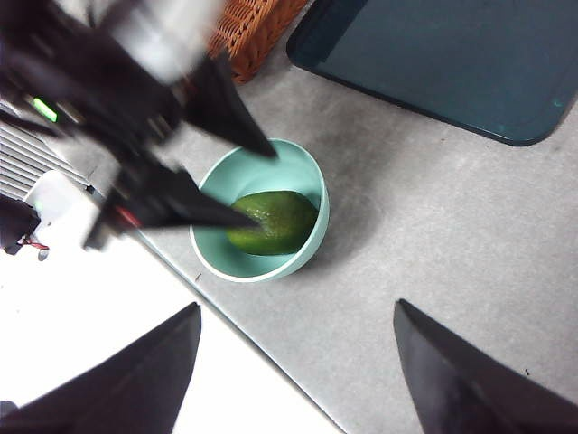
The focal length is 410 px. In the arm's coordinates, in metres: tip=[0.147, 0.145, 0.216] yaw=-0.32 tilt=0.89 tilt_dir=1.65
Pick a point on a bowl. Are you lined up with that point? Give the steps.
Bowl: at (287, 170)
Going straight down, the gripper lands at: (417, 365)
Gap right in the picture ≈ -0.087 m
Gap up in the picture ≈ 0.162 m
Picture right, in the arm's axes = (cos(yaw), sin(yaw)) = (cos(-0.32), sin(-0.32)) = (0.949, -0.315)
Picture up, in the arm's axes = (-sin(yaw), cos(yaw)) = (0.315, 0.949)
Move = gap right × picture right + gap up × picture up = -0.087 × (0.949, -0.315) + 0.162 × (0.315, 0.949) = (-0.032, 0.181) m
Target = tip + move = (0.147, 0.145) + (-0.032, 0.181) = (0.115, 0.326) m
Length of the move = √((-0.032)² + 0.181²) = 0.184 m
Lined up (within 0.02 m)? 0.184 ≥ 0.02, so no
